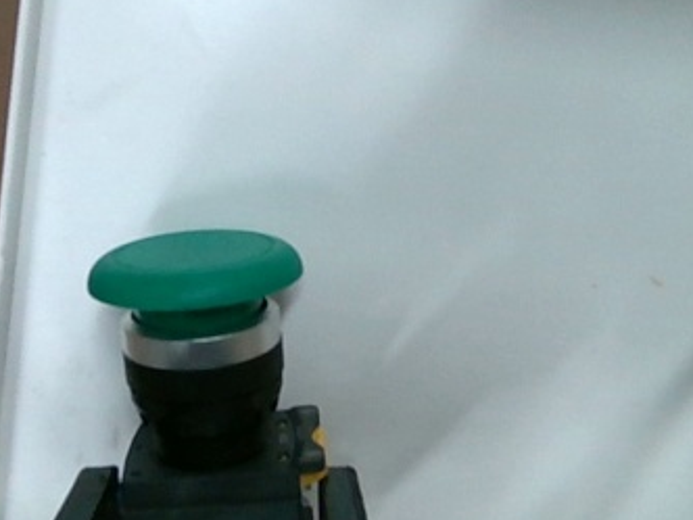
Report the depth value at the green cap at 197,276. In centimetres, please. 14.2 centimetres.
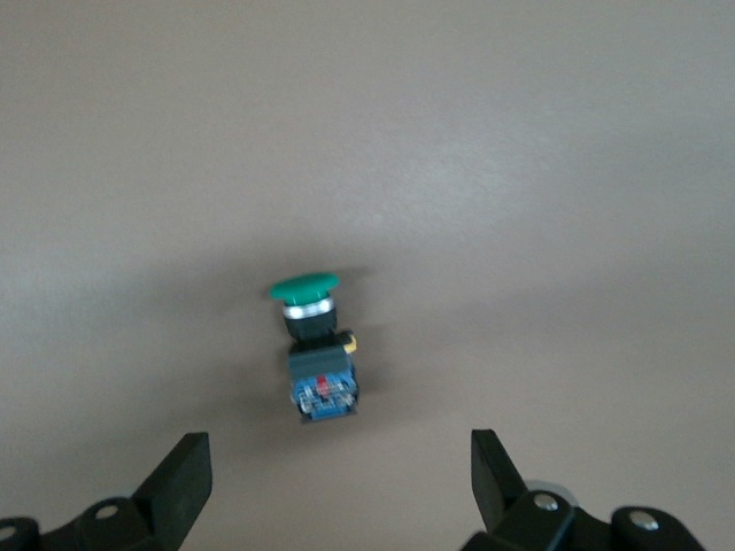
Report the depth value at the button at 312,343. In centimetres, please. 24.9 centimetres.
